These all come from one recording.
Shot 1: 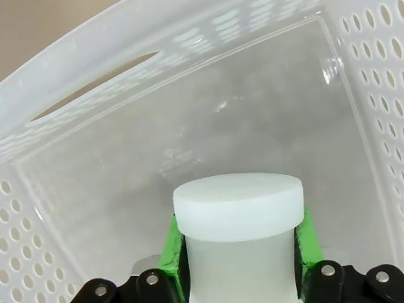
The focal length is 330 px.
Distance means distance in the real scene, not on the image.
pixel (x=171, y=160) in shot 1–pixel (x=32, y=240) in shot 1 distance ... 96mm
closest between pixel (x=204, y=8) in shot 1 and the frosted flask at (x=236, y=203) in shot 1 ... pixel (x=204, y=8) in shot 1
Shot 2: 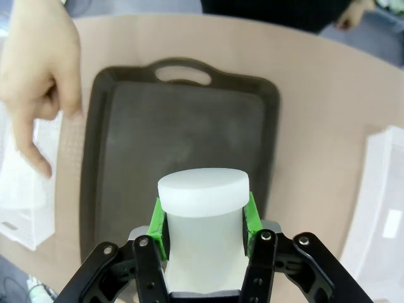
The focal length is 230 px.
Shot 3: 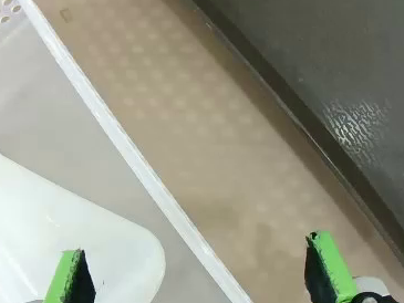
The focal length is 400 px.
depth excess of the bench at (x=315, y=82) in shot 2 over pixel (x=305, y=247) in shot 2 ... 217mm
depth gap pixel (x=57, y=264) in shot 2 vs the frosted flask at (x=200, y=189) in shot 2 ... 262mm
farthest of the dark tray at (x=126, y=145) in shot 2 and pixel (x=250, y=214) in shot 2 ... the dark tray at (x=126, y=145) in shot 2
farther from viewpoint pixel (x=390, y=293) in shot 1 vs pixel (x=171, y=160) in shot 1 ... pixel (x=171, y=160) in shot 1
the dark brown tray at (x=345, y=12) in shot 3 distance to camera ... 247mm
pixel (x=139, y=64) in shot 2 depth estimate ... 346mm
